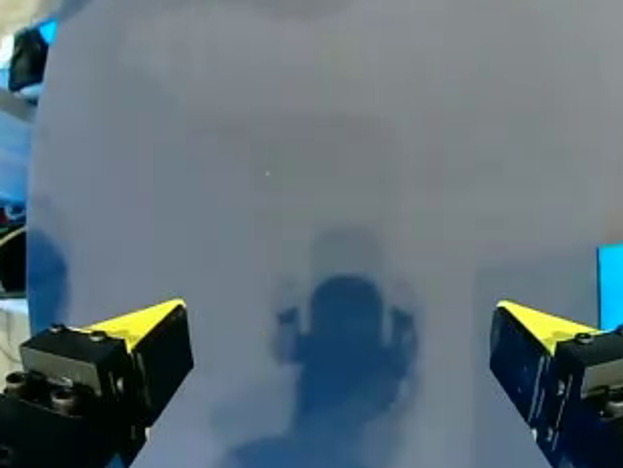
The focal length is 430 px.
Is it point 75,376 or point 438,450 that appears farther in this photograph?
point 438,450

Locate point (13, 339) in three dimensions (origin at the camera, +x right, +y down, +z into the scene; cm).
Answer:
(-111.1, 45.2, 127.7)

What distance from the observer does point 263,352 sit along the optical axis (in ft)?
1.33

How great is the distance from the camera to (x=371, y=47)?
0.41m

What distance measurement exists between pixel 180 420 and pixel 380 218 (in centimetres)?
29.8

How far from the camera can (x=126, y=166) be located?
424 millimetres

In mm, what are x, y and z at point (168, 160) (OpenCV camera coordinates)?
(-150, -72, 420)

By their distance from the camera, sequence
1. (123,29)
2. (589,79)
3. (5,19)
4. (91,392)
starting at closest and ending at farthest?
(91,392), (589,79), (123,29), (5,19)

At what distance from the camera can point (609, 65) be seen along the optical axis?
1.240ft

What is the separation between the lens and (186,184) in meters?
0.42

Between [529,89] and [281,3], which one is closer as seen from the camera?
[529,89]

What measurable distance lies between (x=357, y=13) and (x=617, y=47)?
326mm

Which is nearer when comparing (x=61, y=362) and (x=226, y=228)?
(x=61, y=362)

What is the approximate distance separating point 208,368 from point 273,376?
0.07 m

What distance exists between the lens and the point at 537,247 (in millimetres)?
383

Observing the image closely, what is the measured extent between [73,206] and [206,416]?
0.27m

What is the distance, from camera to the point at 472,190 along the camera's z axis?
391 millimetres

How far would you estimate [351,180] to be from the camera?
40.2 cm

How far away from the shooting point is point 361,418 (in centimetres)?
39.3

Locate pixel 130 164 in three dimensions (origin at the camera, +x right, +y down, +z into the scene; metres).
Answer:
(-0.196, -0.068, 0.424)

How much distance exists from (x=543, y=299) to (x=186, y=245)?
0.36m

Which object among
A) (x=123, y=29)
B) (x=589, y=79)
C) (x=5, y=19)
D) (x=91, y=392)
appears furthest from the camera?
(x=5, y=19)

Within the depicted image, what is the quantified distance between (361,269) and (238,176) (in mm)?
149
